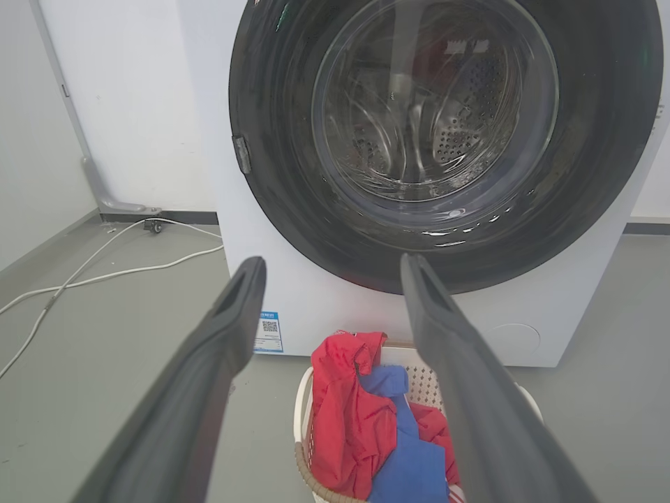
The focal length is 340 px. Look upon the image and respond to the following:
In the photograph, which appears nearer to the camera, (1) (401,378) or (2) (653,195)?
(1) (401,378)

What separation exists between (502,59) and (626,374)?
2.179 feet

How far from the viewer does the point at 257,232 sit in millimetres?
539

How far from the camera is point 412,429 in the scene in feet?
1.649

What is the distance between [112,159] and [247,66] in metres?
0.998

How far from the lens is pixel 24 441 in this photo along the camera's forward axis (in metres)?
0.593

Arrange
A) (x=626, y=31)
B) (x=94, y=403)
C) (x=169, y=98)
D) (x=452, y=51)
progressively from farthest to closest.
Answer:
(x=169, y=98) > (x=94, y=403) > (x=452, y=51) > (x=626, y=31)

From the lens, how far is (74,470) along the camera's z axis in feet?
1.812

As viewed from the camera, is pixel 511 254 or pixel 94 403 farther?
pixel 94 403

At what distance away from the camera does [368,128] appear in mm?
482

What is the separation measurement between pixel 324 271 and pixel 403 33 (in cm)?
35.5

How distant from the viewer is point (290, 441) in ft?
1.888

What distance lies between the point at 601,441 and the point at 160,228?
132.9 cm

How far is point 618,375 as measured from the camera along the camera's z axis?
650mm

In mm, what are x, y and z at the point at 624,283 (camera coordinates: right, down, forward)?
(786, 90, 880)

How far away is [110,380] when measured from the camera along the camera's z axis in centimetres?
70.1

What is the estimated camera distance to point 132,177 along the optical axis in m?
1.171

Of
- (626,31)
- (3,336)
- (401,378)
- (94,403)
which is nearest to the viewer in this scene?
(626,31)

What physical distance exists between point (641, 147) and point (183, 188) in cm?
119.3

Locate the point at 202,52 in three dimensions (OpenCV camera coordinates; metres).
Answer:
(-0.160, -0.240, 0.405)

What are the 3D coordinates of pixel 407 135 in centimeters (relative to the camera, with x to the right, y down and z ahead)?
(10.3, -16.7, 48.2)

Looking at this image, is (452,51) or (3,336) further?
(3,336)

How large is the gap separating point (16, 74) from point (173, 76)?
15.28 inches
